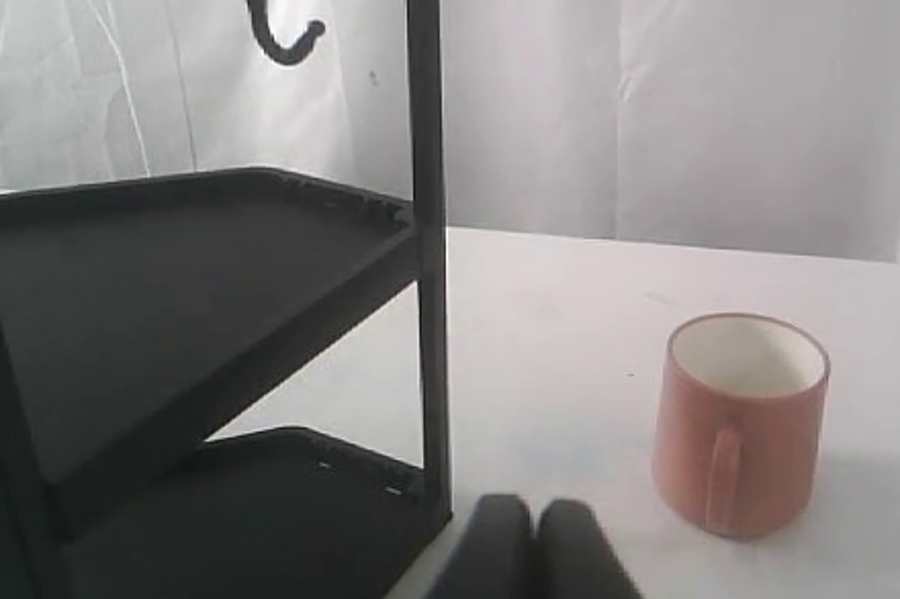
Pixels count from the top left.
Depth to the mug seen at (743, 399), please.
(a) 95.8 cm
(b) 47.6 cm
b
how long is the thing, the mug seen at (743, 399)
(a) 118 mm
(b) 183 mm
a
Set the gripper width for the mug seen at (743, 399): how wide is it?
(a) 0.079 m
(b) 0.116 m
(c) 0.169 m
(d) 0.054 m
a
